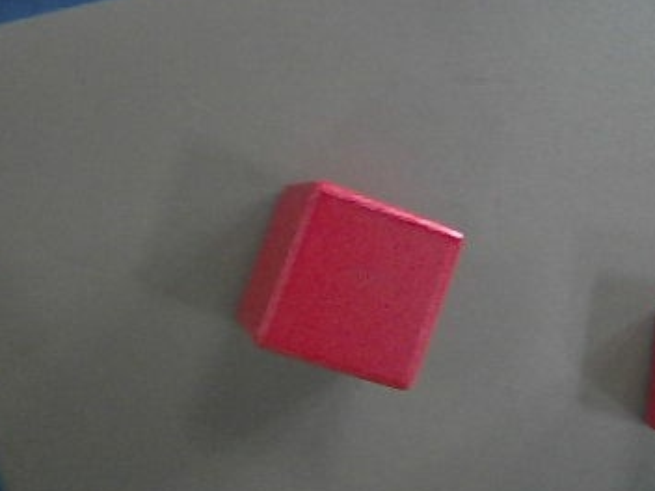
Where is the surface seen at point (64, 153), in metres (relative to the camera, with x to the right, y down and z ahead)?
(-0.084, -0.030, 0.280)

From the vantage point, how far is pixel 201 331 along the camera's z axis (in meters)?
0.29

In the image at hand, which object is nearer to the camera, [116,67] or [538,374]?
[116,67]

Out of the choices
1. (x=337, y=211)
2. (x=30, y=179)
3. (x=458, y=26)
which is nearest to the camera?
(x=337, y=211)

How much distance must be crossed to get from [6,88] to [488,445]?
20.6 centimetres

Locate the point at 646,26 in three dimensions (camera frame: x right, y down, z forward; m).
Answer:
(0.123, -0.084, 0.325)

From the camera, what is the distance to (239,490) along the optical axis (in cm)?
29.8

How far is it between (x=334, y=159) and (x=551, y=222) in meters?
0.09

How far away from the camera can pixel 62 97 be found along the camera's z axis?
0.913 feet

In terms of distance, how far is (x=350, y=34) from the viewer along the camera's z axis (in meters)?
0.30

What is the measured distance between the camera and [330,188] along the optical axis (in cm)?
24.7

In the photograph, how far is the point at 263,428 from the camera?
0.30 metres

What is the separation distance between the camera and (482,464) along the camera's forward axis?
31.9 centimetres

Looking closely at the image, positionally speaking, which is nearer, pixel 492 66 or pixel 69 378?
pixel 69 378

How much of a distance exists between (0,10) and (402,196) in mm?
145

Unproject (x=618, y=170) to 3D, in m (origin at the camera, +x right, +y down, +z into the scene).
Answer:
(0.111, -0.029, 0.325)

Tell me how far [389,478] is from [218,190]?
0.12 m

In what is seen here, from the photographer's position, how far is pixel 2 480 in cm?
28.1

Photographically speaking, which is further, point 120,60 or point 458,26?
point 458,26

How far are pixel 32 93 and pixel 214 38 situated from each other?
6.1 centimetres

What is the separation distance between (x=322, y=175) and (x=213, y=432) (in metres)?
0.09

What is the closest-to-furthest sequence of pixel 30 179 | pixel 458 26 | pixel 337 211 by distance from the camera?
1. pixel 337 211
2. pixel 30 179
3. pixel 458 26

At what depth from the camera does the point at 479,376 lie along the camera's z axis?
12.47 inches
